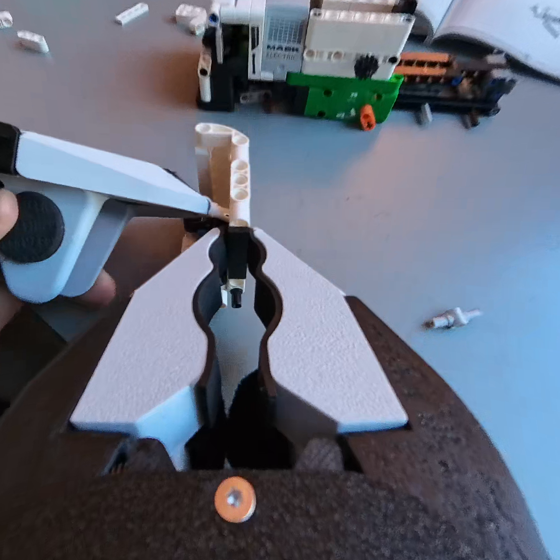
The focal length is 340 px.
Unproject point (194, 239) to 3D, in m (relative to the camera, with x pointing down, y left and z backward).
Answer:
(-0.019, 0.040, -0.149)

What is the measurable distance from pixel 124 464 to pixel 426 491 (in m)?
0.051

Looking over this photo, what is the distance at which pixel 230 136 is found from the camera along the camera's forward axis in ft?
0.433

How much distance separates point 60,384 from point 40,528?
0.094 feet

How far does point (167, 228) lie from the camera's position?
0.183 m

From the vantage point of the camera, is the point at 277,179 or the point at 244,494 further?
the point at 277,179

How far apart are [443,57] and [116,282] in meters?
0.262

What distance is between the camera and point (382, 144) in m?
0.232

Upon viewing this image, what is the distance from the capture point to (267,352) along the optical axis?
0.079m

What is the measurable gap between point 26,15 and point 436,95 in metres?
0.341

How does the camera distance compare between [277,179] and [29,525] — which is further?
[277,179]

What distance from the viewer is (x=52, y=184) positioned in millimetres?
109

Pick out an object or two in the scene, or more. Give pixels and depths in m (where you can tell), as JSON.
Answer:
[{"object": "small pin", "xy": [452, 320], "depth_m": 0.174}, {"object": "small white lego sub-assembly", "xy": [224, 172]}, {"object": "grey table", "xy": [404, 213], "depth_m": 0.208}]

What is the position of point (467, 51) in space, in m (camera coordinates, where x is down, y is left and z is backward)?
(-0.189, -0.152, -0.290)

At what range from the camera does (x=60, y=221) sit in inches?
4.38

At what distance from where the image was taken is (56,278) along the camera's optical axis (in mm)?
115

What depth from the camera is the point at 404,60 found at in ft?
0.789
